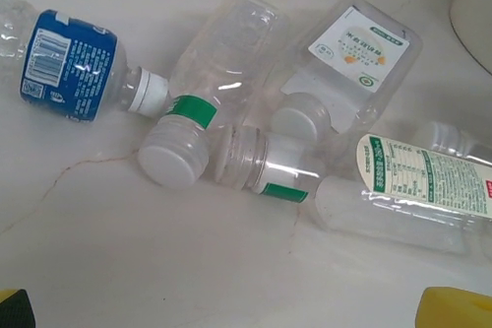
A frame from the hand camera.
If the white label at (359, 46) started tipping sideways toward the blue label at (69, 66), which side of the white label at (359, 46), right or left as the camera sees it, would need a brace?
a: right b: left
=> b
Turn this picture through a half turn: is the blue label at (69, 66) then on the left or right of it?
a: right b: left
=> a
